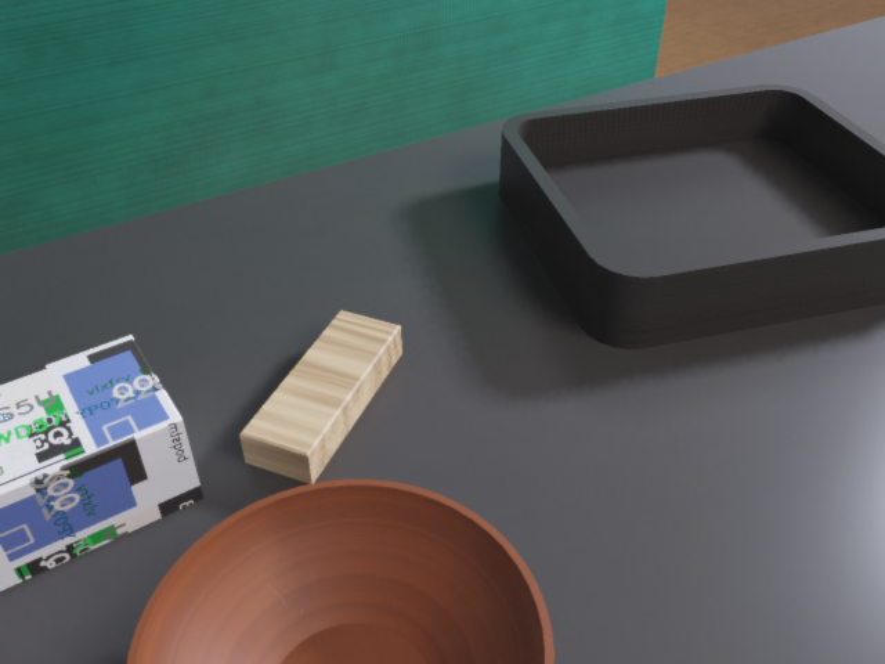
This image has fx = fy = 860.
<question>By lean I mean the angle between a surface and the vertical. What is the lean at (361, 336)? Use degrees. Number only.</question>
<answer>90</answer>
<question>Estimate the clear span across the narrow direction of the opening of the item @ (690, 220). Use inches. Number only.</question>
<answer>5.5</answer>
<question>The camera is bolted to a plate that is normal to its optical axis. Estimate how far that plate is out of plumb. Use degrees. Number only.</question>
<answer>39</answer>
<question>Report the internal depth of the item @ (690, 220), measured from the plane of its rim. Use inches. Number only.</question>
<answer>1.2</answer>
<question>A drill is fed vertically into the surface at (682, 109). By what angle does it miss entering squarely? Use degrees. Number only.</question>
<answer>90</answer>
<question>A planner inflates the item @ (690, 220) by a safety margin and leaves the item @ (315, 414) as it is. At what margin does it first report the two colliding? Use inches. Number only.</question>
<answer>3.1</answer>
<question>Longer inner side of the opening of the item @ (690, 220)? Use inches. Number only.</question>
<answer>6.5</answer>
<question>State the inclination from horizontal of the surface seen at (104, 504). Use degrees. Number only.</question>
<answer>90</answer>
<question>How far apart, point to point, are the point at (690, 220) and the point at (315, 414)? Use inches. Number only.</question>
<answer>8.8</answer>
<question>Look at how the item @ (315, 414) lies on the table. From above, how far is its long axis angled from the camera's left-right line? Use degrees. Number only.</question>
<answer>68</answer>
